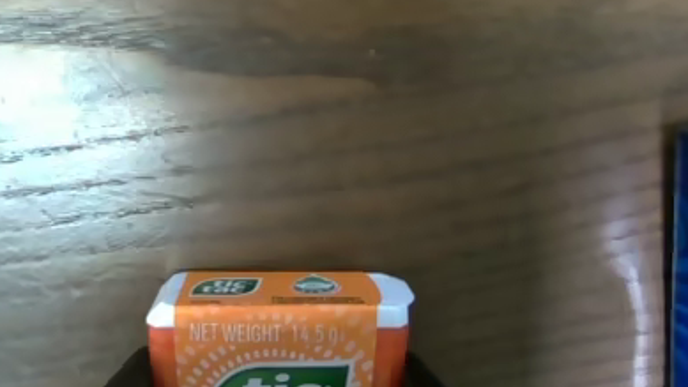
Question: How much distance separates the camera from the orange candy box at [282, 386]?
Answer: About 3.2 inches.

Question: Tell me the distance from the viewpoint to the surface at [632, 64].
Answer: About 4.0 inches.

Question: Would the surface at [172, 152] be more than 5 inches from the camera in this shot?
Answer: No.

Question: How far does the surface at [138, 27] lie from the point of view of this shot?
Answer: About 3.2 inches.

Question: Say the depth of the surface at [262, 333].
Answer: About 3.1 inches.

